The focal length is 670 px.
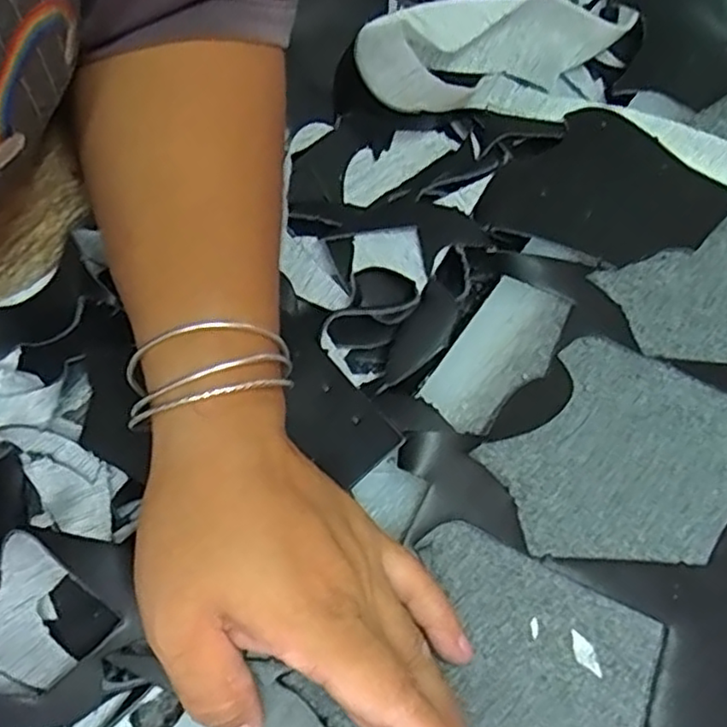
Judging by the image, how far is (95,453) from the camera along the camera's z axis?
0.297 meters

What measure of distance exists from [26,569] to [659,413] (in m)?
0.290

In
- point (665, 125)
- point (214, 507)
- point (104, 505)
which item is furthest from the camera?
point (665, 125)

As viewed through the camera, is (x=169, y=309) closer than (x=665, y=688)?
Yes

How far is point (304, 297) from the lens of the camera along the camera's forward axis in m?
0.349

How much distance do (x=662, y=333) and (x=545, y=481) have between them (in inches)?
4.08

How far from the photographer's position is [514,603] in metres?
0.281

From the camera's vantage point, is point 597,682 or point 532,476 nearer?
point 597,682

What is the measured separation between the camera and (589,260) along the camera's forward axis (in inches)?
13.67

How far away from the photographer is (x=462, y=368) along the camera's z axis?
0.319m

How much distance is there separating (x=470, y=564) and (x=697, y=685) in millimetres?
100

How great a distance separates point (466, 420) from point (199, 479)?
137mm

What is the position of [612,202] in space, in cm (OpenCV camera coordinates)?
(13.4, -8.7, 36.2)

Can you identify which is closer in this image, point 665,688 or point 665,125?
point 665,688

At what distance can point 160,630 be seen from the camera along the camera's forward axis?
8.47 inches

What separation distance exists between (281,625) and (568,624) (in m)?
0.133

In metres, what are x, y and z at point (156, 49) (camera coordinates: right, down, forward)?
(-0.082, -0.124, 0.260)

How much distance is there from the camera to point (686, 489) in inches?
12.14

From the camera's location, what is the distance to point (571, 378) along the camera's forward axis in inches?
12.82

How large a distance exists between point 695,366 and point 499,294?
0.335 ft

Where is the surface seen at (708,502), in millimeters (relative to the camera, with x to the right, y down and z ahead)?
(157, 63, 307)

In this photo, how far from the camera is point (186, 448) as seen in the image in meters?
0.228

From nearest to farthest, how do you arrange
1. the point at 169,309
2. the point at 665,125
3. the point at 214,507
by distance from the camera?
the point at 214,507, the point at 169,309, the point at 665,125
